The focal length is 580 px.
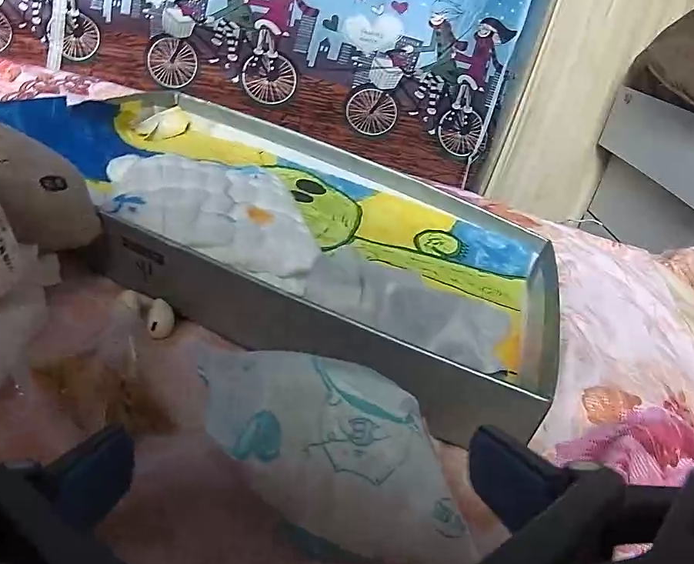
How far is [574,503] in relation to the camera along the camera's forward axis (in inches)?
3.44

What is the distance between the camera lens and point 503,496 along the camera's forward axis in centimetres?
13.2

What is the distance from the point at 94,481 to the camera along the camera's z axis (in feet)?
0.392

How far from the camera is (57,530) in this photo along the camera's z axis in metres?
0.074

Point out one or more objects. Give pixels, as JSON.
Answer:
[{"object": "grey box", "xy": [296, 325]}, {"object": "pale blue printed cloth", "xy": [331, 441]}, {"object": "earbud", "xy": [158, 322]}]
